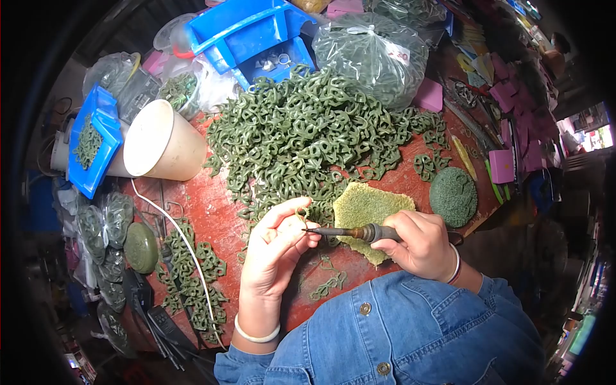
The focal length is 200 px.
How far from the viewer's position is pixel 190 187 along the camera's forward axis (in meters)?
0.30

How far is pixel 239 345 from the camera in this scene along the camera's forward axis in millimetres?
234

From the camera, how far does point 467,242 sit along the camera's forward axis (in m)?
0.99

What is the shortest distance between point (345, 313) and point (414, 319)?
0.276 feet

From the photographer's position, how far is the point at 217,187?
0.30 metres

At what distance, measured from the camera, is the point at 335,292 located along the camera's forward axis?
29.1 centimetres

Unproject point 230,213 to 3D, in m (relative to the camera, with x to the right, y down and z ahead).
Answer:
(-0.142, 0.020, 0.302)

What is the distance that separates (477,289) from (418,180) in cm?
22.2

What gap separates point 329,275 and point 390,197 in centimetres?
15.1

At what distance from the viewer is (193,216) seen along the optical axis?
302 mm

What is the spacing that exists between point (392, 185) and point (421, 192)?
0.06 meters

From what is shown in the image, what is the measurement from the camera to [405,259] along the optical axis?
8.61 inches

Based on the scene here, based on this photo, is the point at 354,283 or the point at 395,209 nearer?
the point at 395,209

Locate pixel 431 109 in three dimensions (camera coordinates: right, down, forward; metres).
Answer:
(0.218, -0.177, 0.301)

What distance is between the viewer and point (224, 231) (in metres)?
0.30

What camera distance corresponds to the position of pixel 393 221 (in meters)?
0.22

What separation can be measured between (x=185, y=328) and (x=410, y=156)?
1.846ft

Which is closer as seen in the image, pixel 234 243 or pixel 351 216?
pixel 351 216

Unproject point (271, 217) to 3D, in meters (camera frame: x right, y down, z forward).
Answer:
(-0.058, 0.019, 0.241)

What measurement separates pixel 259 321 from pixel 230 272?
0.10m

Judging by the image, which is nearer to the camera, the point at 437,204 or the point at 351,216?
the point at 351,216
